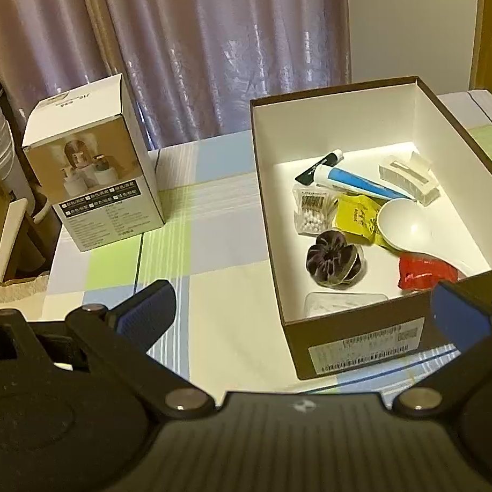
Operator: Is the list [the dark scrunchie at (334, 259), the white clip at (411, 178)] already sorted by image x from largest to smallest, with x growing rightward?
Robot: no
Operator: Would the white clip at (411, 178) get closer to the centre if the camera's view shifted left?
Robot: no
